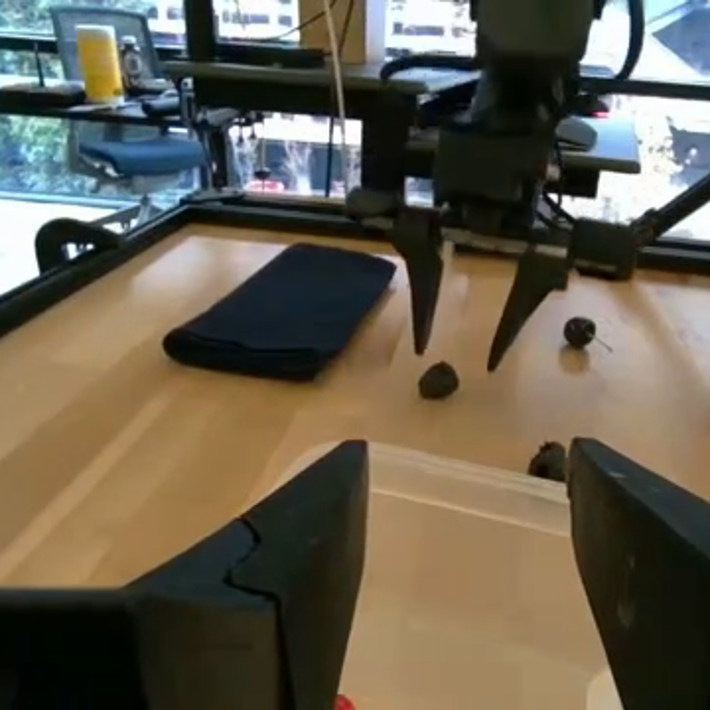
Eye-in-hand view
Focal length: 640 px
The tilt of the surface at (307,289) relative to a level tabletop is 1°.
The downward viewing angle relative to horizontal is 29°.
